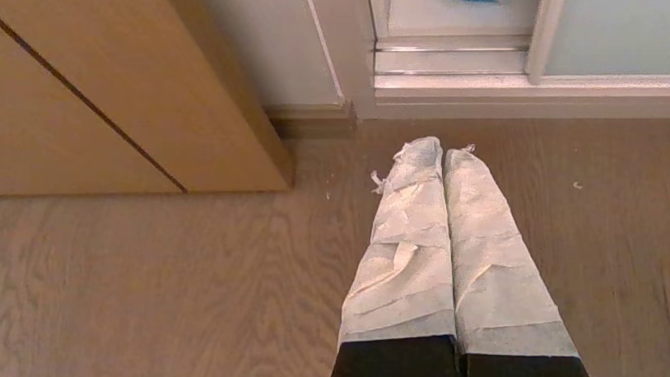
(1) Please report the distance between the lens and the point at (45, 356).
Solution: 80.9 cm
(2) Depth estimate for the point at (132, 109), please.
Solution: 61.1 cm
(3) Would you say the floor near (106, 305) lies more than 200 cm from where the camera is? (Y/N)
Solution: N
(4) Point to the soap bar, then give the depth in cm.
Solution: soap bar not found
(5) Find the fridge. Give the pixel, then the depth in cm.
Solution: not visible
